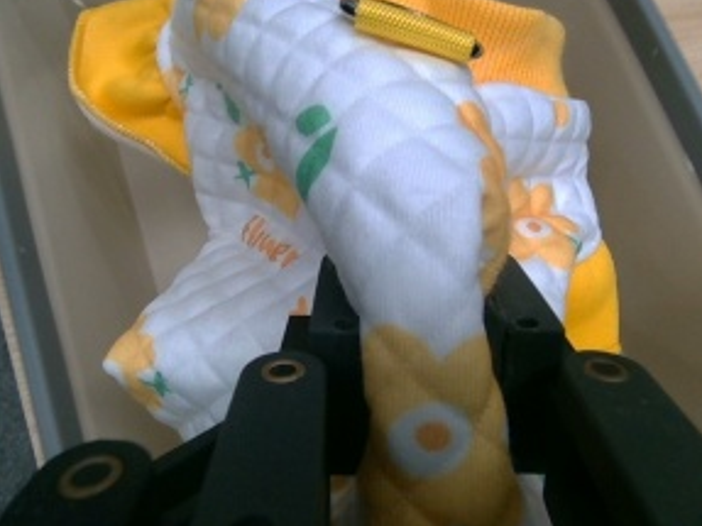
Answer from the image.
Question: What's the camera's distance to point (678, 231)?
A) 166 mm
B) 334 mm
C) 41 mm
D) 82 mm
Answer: A) 166 mm

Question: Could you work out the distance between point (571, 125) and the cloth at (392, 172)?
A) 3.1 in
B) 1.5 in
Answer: A) 3.1 in

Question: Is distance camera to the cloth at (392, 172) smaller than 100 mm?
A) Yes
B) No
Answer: A) Yes

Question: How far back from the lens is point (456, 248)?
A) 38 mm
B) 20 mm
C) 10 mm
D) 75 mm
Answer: D) 75 mm

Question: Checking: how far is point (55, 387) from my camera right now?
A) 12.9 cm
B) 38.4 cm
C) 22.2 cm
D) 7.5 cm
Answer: A) 12.9 cm

